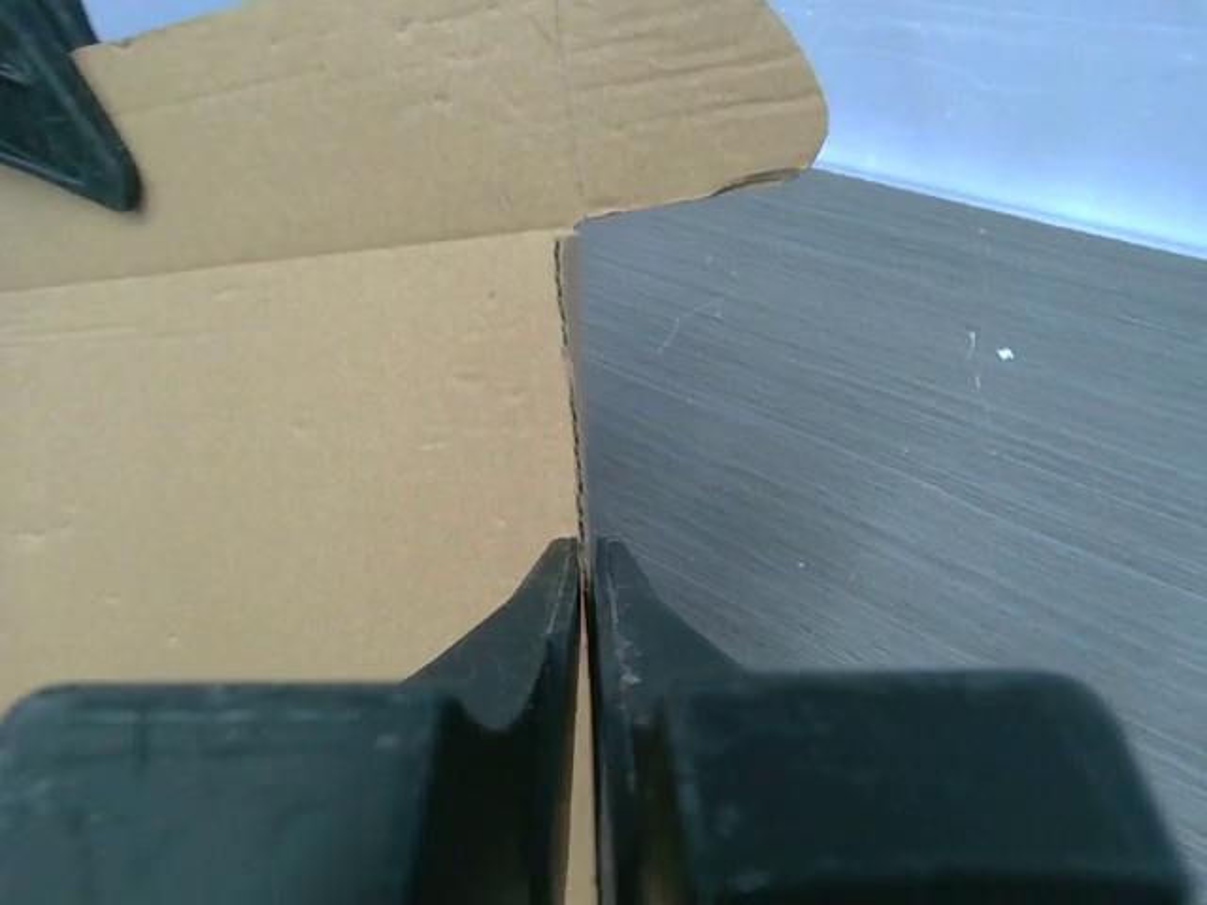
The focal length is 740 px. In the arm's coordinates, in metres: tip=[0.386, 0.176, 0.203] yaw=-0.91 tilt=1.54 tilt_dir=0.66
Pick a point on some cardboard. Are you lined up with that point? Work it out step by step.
Cardboard: at (287, 434)
Where the gripper would land if it went straight down: (661, 793)
Gap right in the picture ≈ -0.083 m
Gap up in the picture ≈ 0.051 m
Picture right, in the arm's axes = (cos(yaw), sin(yaw)) = (cos(-0.91), sin(-0.91)) = (0.614, -0.790)
Picture up, in the arm's axes = (-sin(yaw), cos(yaw)) = (0.790, 0.614)
Move = gap right · picture right + gap up · picture up = -0.083 · (0.614, -0.790) + 0.051 · (0.790, 0.614) = (-0.011, 0.097) m
Goal = tip + move = (0.386, 0.176) + (-0.011, 0.097) = (0.375, 0.273) m
Distance to move = √((-0.011)² + 0.097²) = 0.098 m
Lined up (within 0.02 m)? 0.098 ≥ 0.02, so no
